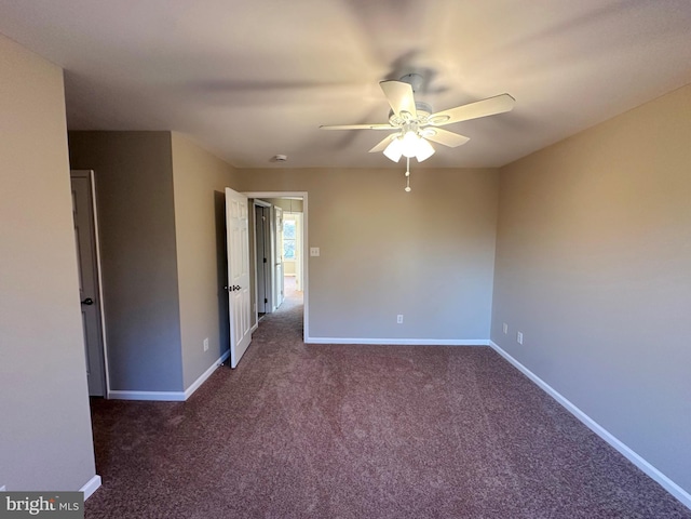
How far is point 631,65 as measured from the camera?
1.44 meters

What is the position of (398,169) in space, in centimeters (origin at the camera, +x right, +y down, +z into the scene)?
(69, -116, 369)

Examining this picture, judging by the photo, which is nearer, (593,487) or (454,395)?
(593,487)

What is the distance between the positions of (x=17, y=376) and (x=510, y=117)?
3.20m

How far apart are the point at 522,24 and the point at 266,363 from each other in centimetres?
349

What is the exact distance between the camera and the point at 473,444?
209 centimetres

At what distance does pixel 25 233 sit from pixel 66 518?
140 centimetres

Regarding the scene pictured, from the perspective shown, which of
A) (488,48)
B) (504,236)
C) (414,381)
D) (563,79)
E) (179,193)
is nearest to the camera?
(488,48)

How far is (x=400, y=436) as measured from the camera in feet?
7.12

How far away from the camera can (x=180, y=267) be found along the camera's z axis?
2520 millimetres

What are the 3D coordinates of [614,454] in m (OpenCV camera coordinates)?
(1.88, 1.36, 1.99)

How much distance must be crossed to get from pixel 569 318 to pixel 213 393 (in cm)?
331

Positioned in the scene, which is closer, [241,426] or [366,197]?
[241,426]

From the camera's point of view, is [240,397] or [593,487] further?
[240,397]

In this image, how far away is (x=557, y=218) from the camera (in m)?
2.64

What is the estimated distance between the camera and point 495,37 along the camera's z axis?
1239mm

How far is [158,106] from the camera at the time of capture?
75.4 inches

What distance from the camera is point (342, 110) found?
6.50ft

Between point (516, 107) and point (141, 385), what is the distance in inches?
148

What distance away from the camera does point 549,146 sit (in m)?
2.74

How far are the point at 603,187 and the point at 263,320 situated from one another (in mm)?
4688

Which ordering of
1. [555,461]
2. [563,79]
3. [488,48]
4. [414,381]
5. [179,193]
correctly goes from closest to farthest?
[488,48], [563,79], [555,461], [179,193], [414,381]

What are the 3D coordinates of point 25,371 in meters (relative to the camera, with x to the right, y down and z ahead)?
(-1.48, 0.52, 1.32)
